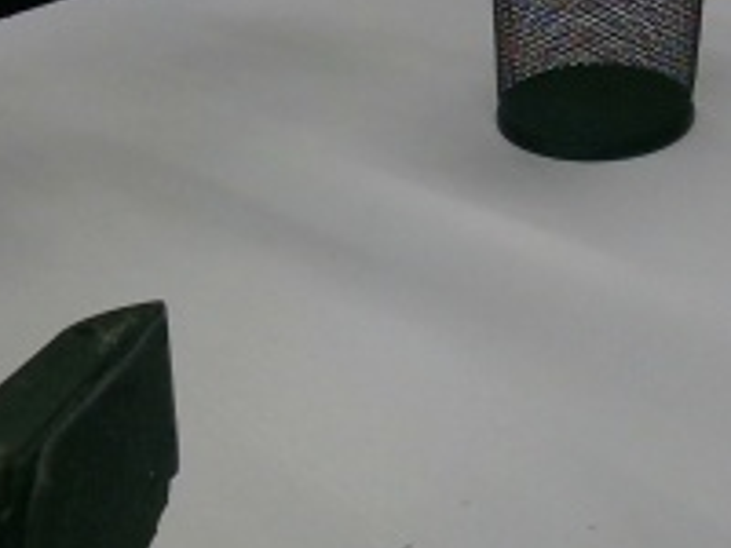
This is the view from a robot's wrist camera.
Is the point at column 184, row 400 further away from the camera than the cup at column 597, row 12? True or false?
false
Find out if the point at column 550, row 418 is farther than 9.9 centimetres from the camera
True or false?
true
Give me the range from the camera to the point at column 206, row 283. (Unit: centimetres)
roughly 28.0 centimetres
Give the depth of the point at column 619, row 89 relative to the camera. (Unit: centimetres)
roughly 29.3 centimetres
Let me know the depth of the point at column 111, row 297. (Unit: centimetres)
roughly 28.2 centimetres
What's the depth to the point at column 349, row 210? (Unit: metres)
roughly 0.307 metres
